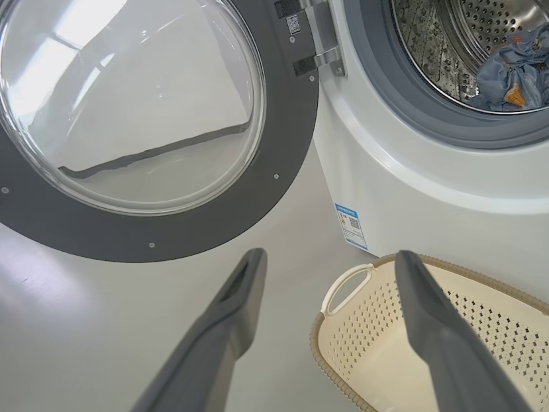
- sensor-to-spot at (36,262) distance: 1167 millimeters
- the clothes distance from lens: 387 millimeters
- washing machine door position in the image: (123,94)
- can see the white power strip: nope
